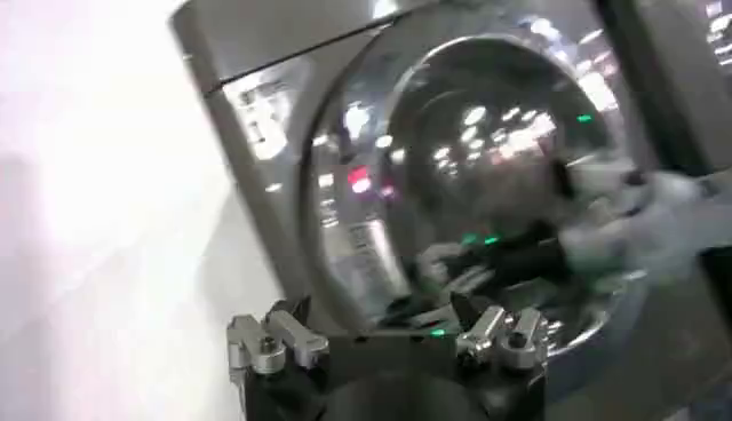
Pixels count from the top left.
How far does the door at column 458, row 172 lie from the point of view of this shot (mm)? It's about 555 mm away.
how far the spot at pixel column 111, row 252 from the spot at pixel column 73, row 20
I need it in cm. My estimate is 75.7 cm.
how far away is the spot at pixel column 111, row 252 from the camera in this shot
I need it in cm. Around 118.6 cm.
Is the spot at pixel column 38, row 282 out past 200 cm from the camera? No.
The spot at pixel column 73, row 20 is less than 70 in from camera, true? Yes.
